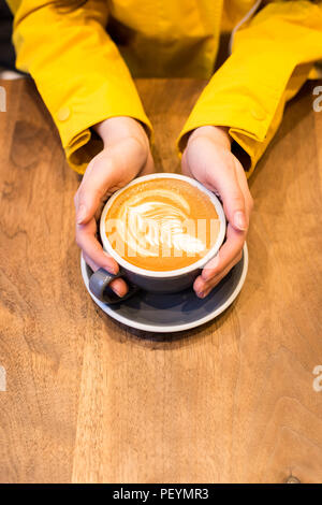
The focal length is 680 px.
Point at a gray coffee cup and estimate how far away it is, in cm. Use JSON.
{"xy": [149, 275], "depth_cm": 57.6}
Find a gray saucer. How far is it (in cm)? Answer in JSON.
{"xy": [173, 304], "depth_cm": 62.0}
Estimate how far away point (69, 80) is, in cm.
70.6
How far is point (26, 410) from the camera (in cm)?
58.9
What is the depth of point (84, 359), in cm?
60.7
